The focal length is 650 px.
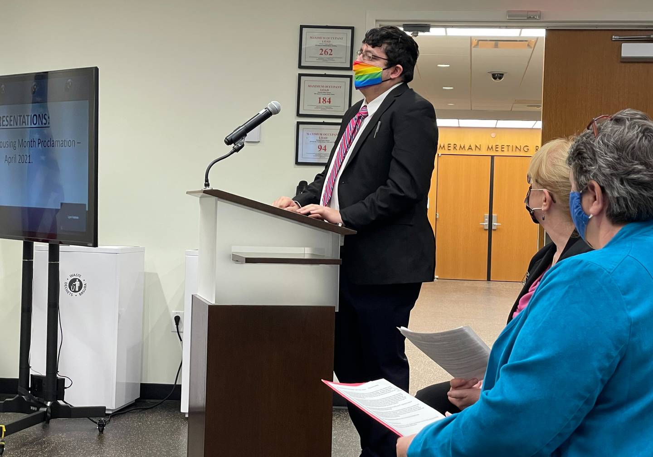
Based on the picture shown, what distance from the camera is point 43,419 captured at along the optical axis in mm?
3020

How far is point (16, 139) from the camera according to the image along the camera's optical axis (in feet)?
10.4

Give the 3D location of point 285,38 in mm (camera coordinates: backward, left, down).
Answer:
(-3646, 234, -1069)

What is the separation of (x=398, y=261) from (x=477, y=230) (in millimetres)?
10308

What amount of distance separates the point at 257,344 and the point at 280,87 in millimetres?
2217

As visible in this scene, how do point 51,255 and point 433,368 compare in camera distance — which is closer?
point 51,255

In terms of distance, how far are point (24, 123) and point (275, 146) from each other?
1.29 meters

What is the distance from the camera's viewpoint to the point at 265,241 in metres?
1.81

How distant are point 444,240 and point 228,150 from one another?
894cm

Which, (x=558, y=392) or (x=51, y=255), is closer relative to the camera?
(x=558, y=392)

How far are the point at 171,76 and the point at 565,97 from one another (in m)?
2.26

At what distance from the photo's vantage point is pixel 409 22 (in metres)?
3.64

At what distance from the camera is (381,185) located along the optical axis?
2.20 m

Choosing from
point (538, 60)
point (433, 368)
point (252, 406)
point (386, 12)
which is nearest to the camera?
point (252, 406)

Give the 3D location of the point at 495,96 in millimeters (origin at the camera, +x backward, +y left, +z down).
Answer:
(-9297, -2425, -1891)

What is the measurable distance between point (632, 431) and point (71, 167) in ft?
8.86

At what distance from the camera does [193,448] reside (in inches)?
73.9

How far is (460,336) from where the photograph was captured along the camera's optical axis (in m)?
1.30

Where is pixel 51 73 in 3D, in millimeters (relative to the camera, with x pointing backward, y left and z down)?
(-3014, 1280, -723)

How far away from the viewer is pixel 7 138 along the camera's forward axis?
10.5 feet

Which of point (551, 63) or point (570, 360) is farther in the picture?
point (551, 63)

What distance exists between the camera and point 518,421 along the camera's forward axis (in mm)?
863

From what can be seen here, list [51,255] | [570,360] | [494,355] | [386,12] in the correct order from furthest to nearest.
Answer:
[386,12]
[51,255]
[494,355]
[570,360]
